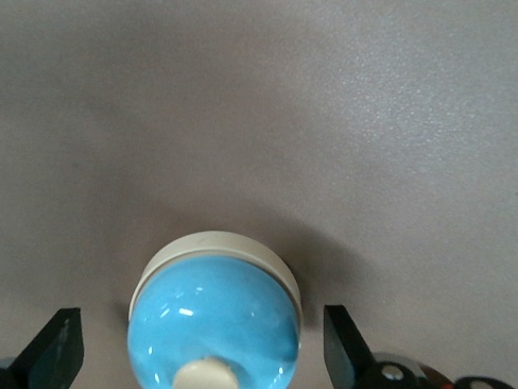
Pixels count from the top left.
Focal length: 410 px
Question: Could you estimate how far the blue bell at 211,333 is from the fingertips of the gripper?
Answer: That's about 4.4 cm.

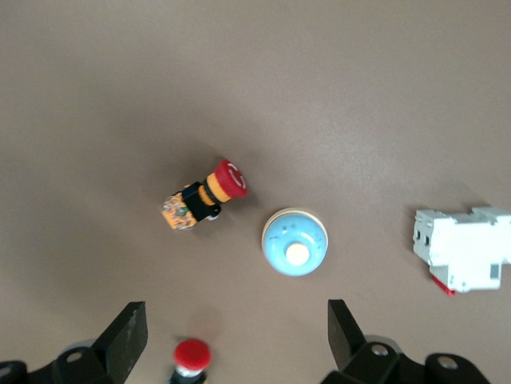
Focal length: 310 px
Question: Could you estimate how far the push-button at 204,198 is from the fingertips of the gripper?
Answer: That's about 13.5 cm.

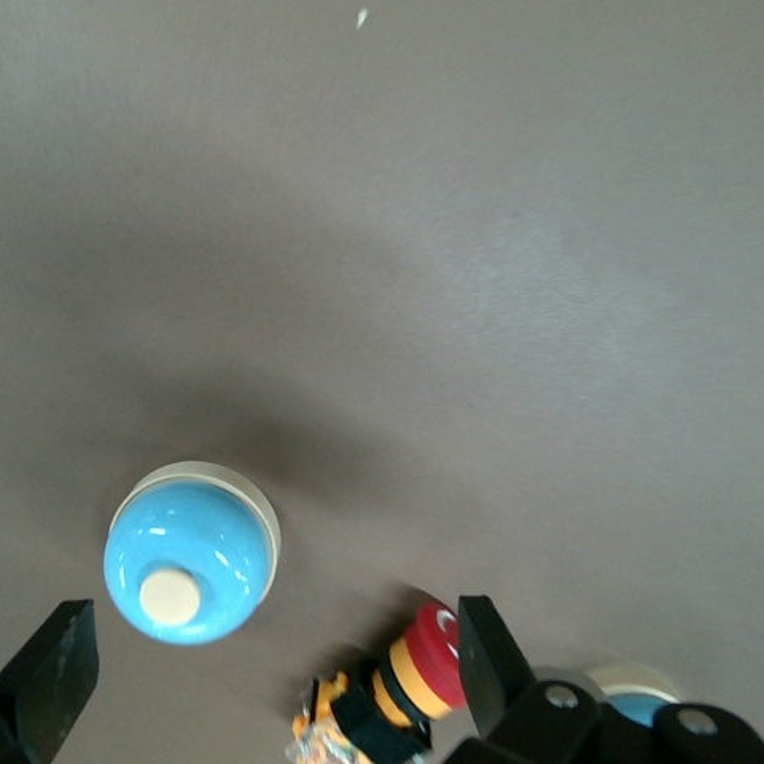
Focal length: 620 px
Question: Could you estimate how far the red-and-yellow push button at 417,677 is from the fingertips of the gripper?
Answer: That's about 8.1 cm.

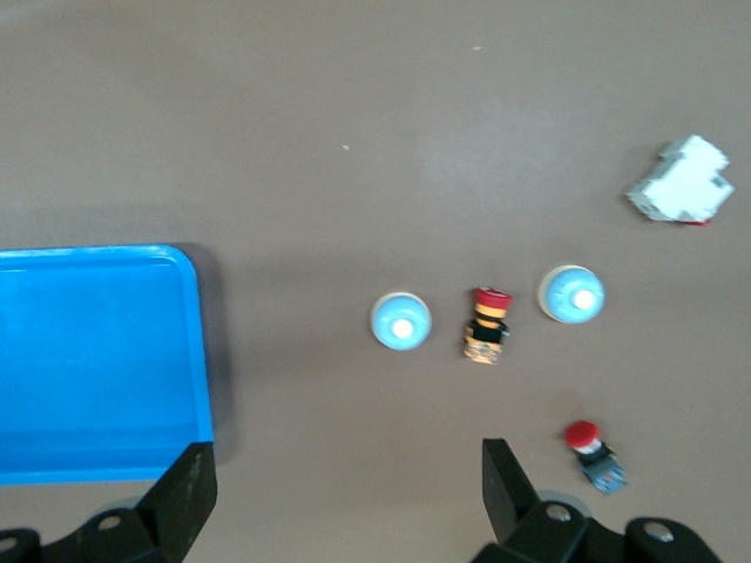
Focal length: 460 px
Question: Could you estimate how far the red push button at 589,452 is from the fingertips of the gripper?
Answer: That's about 43.5 cm.

